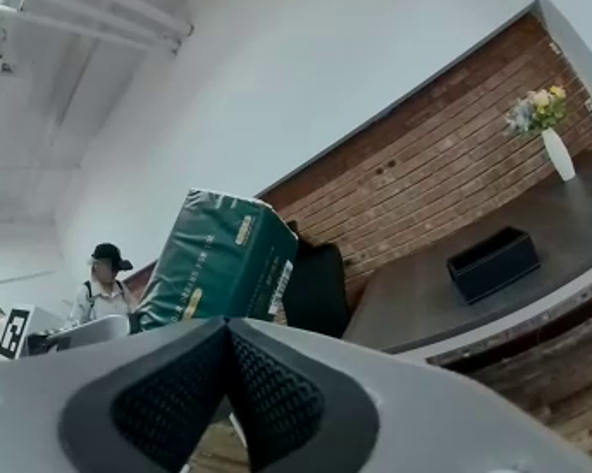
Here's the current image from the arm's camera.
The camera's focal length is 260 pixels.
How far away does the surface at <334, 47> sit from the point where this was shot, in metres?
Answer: 1.13 meters
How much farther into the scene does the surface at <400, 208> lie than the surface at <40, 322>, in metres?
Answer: 1.16 meters
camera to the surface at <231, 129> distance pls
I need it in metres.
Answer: 1.46 meters
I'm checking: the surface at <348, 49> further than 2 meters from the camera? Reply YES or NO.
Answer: NO
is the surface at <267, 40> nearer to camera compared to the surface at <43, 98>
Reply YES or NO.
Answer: YES
